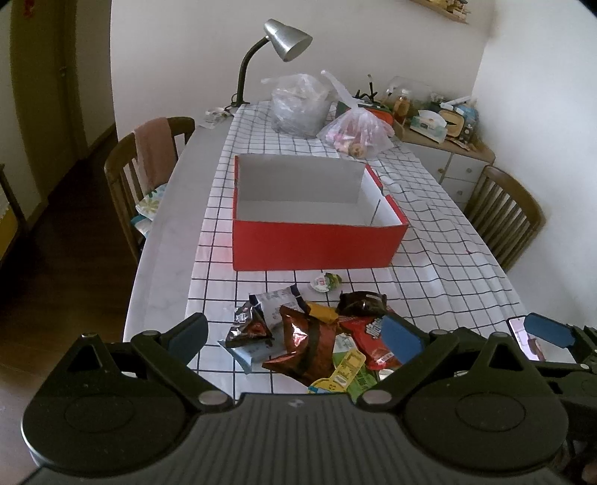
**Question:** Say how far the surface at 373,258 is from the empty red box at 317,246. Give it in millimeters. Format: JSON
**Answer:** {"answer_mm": 112}

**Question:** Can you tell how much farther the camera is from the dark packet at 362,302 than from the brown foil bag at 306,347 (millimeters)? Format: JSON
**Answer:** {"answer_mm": 84}

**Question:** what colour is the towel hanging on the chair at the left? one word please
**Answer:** pink

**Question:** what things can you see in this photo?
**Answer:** box, snack packets, lamp, chairs, plastic bags, table

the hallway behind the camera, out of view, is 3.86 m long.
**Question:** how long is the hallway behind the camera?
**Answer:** 3.86 m

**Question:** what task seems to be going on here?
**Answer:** the robot seems to be packing snacks into the box.

